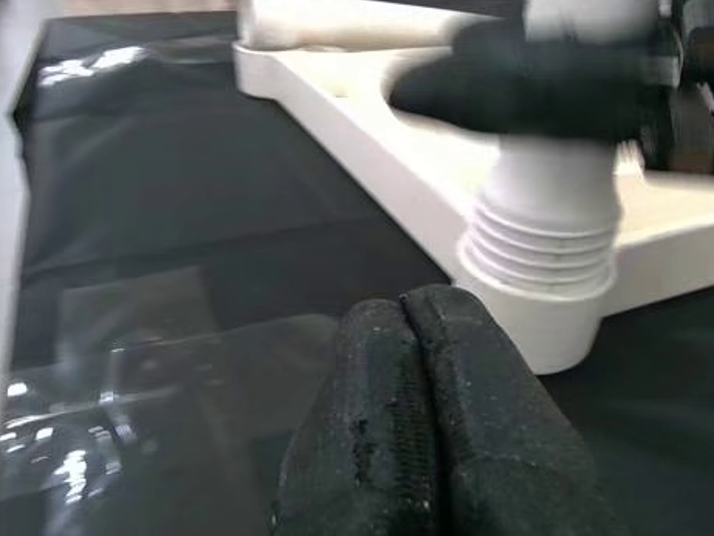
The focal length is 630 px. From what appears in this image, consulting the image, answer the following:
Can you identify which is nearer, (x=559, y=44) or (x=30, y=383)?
(x=559, y=44)

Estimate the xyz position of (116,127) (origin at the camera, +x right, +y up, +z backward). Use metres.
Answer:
(-0.149, 0.087, -0.392)

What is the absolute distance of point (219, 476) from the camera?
0.182 m

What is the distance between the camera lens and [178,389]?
20.9 cm

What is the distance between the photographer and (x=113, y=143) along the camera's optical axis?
0.374m

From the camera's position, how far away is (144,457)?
0.186 m

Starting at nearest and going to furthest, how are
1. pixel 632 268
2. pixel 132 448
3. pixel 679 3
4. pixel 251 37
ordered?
pixel 679 3
pixel 132 448
pixel 632 268
pixel 251 37

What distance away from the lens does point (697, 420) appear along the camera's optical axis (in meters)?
0.203

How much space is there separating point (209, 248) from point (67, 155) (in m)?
0.134

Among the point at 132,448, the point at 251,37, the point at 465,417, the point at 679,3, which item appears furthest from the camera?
the point at 251,37

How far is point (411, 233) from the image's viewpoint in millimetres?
294

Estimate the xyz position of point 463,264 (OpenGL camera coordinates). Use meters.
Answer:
(0.035, 0.001, -0.206)

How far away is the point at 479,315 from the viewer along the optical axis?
0.085 m

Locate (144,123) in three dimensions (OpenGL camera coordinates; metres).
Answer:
(-0.135, 0.092, -0.403)

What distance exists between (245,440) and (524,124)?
121 mm

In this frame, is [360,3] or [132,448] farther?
[360,3]

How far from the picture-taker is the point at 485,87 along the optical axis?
0.158 meters

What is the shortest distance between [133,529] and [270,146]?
10.15 inches

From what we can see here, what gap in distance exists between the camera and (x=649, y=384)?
0.215 m

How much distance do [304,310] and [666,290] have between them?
143mm

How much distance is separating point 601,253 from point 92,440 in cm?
16.4

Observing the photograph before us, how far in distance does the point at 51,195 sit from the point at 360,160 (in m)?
0.156

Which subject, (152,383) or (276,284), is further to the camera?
(276,284)
